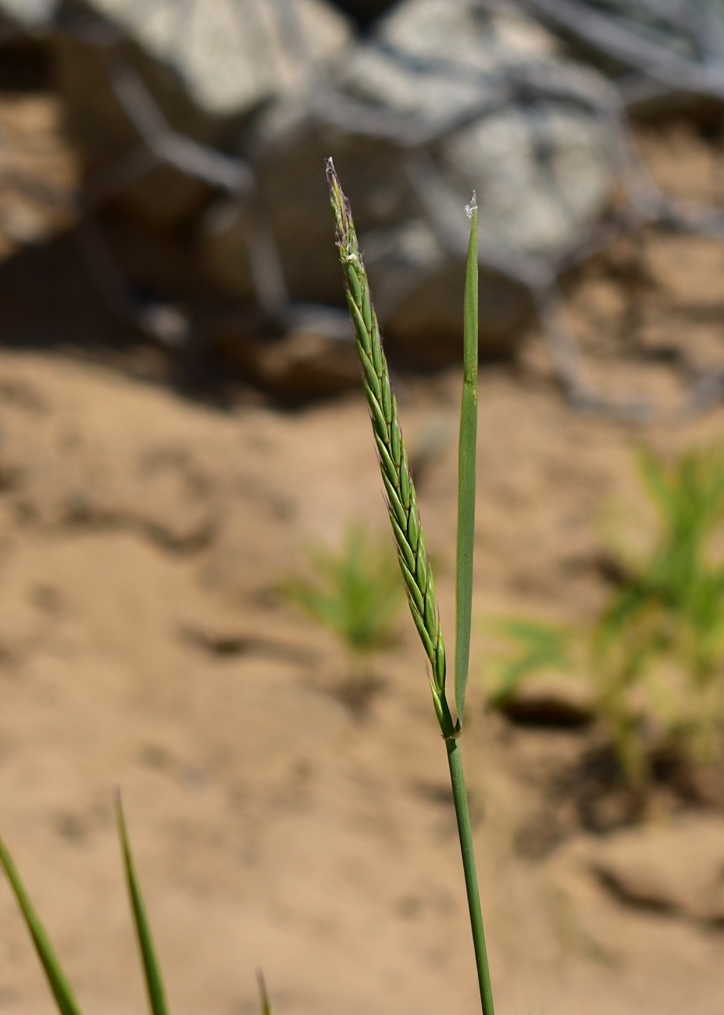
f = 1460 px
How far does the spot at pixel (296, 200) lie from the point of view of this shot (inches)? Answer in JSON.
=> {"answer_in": 30.0}
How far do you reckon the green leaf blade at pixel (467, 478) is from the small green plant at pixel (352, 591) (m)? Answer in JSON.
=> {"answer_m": 0.360}
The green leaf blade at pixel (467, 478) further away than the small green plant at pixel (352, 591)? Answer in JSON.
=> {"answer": false}
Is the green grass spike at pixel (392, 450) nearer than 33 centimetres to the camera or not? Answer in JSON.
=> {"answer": true}
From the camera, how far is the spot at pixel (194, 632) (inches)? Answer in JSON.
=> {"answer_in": 23.2}
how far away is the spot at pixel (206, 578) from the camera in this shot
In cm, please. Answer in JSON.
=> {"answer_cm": 62.1}
